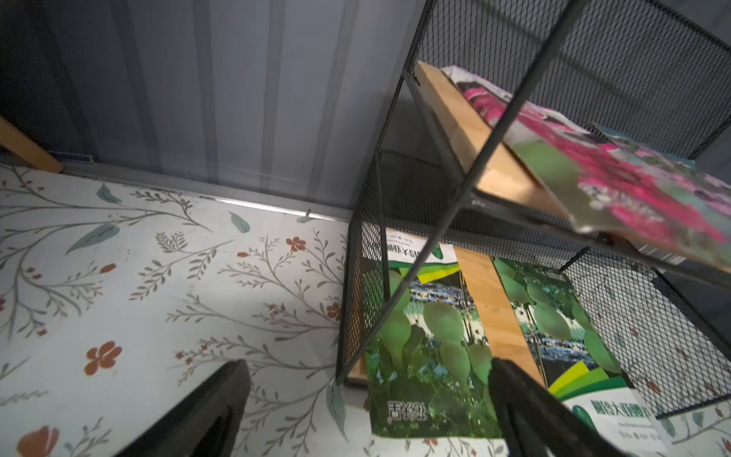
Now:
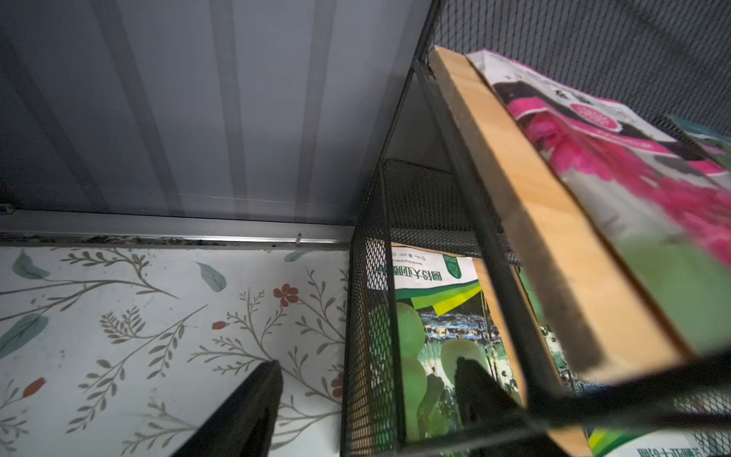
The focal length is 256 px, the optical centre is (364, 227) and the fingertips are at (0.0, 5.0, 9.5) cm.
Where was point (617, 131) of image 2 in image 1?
[542, 118]
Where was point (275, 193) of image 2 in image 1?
[293, 174]
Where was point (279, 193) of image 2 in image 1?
[296, 174]
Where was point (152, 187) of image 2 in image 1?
[199, 157]
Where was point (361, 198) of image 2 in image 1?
[362, 187]
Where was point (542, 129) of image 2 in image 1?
[482, 102]
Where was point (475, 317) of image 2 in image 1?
[454, 289]
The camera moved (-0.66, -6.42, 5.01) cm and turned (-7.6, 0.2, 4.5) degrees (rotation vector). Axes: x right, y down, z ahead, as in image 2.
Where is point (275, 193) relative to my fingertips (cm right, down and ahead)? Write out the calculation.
Match in image 1: (293, 174)
Lens distortion: small
Without the rotation = (293, 174) rotated by (7.6, -0.2, -4.5) degrees = (284, 143)
Disparity in y = 143 - 193 = -50 px
Pixels from centre = 143 - 227 = -84 px
Depth = (focal length · move down - pixels from centre · move ahead) / disparity = (256 · (-6.42) - (-84) · 5.01) / (-50) = (-1643.52 - (-420.84)) / (-50) = -1222.68 / (-50) = 24.5 cm
Right of the camera = (x - centre x) · depth / focal length = (275 - 364) · 24.5 / 256 = -8.5 cm
Down from the camera = (y - centre y) · depth / focal length = (193 - 227) · 24.5 / 256 = -3.3 cm
From the fingertips = (right, down, depth) - fingertips = (-8.5, -3.3, 24.5) - (0.0, 5.0, 9.5) = (-8.5, -8.3, 15.0) cm
Between the fingers? no
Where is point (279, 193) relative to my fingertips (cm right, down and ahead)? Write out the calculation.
Match in image 1: (296, 174)
Lens distortion: small
Without the rotation = (296, 174) rotated by (7.6, -0.2, -4.5) degrees = (287, 143)
Disparity in y = 143 - 193 = -50 px
Pixels from centre = 143 - 227 = -84 px
Depth = (focal length · move down - pixels from centre · move ahead) / disparity = (256 · (-6.42) - (-84) · 5.01) / (-50) = (-1643.52 - (-420.84)) / (-50) = -1222.68 / (-50) = 24.5 cm
Right of the camera = (x - centre x) · depth / focal length = (279 - 364) · 24.5 / 256 = -8.1 cm
Down from the camera = (y - centre y) · depth / focal length = (193 - 227) · 24.5 / 256 = -3.3 cm
From the fingertips = (right, down, depth) - fingertips = (-8.1, -3.3, 24.5) - (0.0, 5.0, 9.5) = (-8.1, -8.3, 15.0) cm
Between the fingers? no
